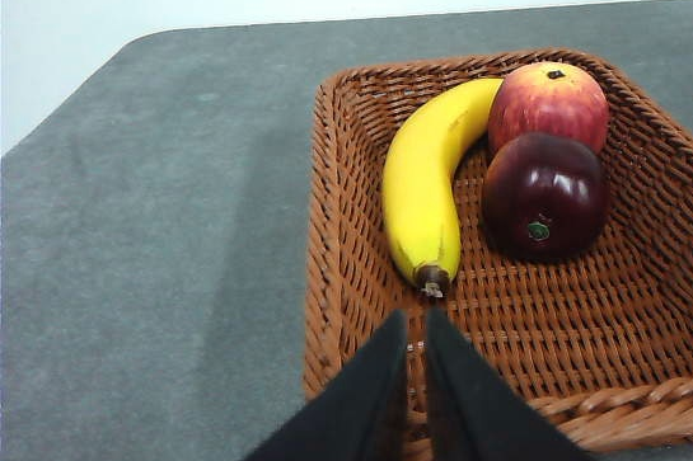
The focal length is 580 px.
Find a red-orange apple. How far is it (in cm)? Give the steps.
Position in the image: (549, 103)
Edges: (493, 105), (608, 108)
Apparent size = sqrt((608 - 493)^2 + (108 - 105)^2) = 115 px
Real size: about 6.5 cm
Distance from the camera = focal length * real size / apparent size = 580 * 6.5 / 115 = 32.8 cm
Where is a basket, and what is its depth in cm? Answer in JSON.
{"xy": [661, 300], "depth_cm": 27.1}
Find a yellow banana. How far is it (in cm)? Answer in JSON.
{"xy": [427, 187], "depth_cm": 29.1}
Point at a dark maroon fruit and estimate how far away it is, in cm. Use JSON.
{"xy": [544, 197], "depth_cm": 27.0}
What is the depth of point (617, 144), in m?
0.339
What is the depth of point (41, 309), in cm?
29.7
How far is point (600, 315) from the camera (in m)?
0.265
